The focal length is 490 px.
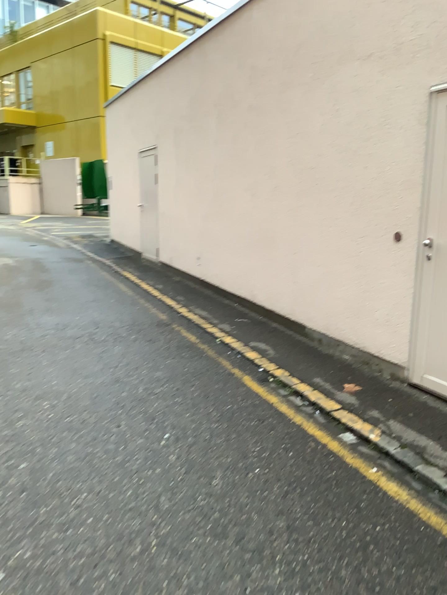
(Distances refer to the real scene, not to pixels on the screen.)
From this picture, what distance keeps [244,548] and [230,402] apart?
1477 mm

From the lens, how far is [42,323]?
4969 millimetres

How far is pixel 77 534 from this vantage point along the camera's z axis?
81.7 inches

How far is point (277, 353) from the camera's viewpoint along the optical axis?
446 cm

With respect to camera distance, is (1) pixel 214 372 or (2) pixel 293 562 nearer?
(2) pixel 293 562

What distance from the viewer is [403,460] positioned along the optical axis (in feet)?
9.21

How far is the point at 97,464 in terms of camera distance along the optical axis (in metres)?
2.60

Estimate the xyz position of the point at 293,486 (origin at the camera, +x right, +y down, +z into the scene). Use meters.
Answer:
(0.36, 1.00, 2.52)

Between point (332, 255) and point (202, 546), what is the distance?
2895 millimetres

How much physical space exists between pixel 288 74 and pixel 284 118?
41 centimetres

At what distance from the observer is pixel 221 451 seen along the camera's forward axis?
283 centimetres

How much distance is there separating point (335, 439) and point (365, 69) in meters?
2.79

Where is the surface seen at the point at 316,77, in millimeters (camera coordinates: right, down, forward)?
(841, -1919, 4422)

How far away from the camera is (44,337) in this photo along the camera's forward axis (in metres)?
4.58

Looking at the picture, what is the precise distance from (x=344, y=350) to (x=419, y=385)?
87 cm

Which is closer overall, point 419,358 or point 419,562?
point 419,562

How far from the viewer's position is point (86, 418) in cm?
311

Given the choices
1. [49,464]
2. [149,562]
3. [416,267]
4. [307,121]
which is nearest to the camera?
[149,562]

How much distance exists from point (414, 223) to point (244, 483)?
2.16 m

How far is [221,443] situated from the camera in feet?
9.53

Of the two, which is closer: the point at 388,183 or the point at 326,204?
the point at 388,183

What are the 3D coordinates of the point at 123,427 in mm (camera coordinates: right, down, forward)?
(-606, 837, 3025)

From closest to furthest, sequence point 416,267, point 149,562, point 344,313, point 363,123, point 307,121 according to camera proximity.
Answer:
point 149,562, point 416,267, point 363,123, point 344,313, point 307,121
